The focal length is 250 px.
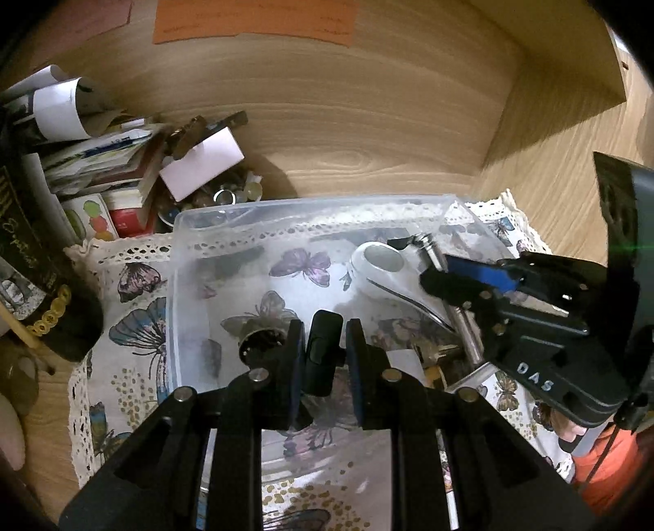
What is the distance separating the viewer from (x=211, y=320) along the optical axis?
17.6cm

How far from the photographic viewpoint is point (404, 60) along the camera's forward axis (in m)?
0.222

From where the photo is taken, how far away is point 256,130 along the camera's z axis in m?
0.244

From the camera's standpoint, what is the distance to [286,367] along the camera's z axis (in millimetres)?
84

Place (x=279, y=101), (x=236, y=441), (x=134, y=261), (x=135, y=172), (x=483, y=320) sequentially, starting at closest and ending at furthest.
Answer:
(x=236, y=441), (x=483, y=320), (x=135, y=172), (x=134, y=261), (x=279, y=101)

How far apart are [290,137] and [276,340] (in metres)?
0.228

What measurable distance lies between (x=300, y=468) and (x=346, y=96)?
1.143ft

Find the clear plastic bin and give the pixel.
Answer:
[204, 220]

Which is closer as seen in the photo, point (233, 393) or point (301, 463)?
point (233, 393)

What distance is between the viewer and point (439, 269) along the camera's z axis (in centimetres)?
14.9

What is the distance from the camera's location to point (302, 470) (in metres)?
0.114

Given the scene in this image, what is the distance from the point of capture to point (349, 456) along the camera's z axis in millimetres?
124

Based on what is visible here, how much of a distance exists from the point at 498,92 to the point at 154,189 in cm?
50.9

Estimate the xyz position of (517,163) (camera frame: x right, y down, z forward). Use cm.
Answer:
(33.1, -17.5, 31.7)

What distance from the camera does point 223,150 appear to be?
0.183 m

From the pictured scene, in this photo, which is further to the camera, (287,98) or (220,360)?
(287,98)

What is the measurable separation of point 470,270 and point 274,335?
133 millimetres

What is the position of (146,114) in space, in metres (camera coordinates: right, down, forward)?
(-0.188, -0.155, 0.175)
